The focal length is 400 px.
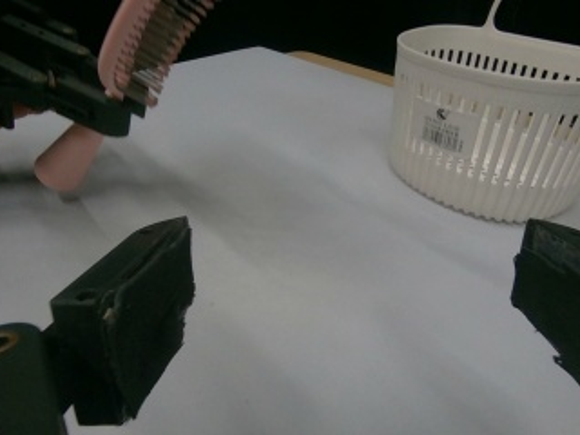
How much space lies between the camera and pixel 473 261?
237 millimetres

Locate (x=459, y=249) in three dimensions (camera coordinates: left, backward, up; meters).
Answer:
(-0.109, -0.247, -0.020)

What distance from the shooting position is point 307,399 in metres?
0.171

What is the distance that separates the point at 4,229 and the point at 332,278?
0.737 feet

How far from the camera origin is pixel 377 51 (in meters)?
1.465

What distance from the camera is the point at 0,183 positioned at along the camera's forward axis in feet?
1.072

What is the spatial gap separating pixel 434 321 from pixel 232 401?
0.351 ft

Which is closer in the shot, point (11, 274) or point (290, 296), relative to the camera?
point (290, 296)

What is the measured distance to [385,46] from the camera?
1.450m

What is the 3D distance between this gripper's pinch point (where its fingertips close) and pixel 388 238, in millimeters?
155

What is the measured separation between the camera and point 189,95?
487 millimetres

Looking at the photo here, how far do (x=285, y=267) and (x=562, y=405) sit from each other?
0.151m

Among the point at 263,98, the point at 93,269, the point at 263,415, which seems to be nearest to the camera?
the point at 93,269

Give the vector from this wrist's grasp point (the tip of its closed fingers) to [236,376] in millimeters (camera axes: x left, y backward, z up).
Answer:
(40, -70, -66)

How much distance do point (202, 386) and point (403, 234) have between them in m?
0.156

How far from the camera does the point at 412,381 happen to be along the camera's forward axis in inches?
6.90

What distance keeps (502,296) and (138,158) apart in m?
0.306

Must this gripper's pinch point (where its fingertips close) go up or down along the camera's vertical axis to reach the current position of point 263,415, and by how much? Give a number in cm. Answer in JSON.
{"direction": "down", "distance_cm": 7.7}

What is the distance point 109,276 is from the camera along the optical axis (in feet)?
0.221

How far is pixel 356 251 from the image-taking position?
9.79 inches

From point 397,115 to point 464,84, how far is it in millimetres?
71

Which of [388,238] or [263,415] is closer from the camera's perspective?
[263,415]

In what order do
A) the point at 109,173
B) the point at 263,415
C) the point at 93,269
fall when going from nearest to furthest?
1. the point at 93,269
2. the point at 263,415
3. the point at 109,173

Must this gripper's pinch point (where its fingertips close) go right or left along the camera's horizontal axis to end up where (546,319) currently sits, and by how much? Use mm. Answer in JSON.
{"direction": "right", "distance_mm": 39}

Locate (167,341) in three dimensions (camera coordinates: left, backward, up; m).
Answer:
(0.024, -0.080, -0.025)

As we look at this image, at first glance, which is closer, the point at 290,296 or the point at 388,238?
the point at 290,296

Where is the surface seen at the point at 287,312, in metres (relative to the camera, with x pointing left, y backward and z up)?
(0.001, -0.210, -0.051)
